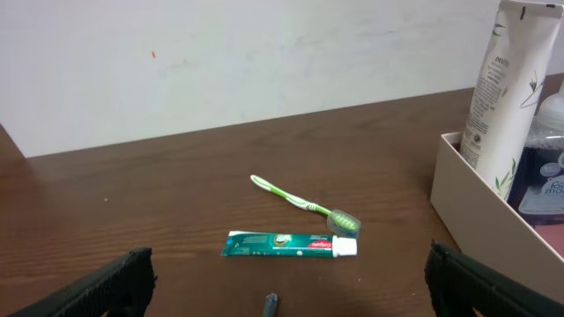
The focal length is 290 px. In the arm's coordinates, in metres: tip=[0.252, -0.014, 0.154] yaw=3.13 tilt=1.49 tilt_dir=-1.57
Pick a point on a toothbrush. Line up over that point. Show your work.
Toothbrush: at (303, 204)
Where the gripper would land: below the image
Offset right in the image ≈ 0.006 m
Offset up in the image ≈ 0.213 m
Image right, in the arm's axes = (cos(yaw), sin(yaw)) = (cos(3.13), sin(3.13)) = (-1.000, 0.012)
Image up, in the arm's axes = (-sin(yaw), cos(yaw)) = (-0.012, -1.000)
Move = offset right × image right + offset up × image up = 0.006 × (-1.000, 0.012) + 0.213 × (-0.012, -1.000) = (-0.009, -0.213) m
Target = tip + move = (0.252, -0.014) + (-0.009, -0.213) = (0.243, -0.227) m
Length of the move = √((-0.009)² + (-0.213)²) = 0.213 m
Lined up before moving (within 0.02 m)? 0.213 ≥ 0.02, so no
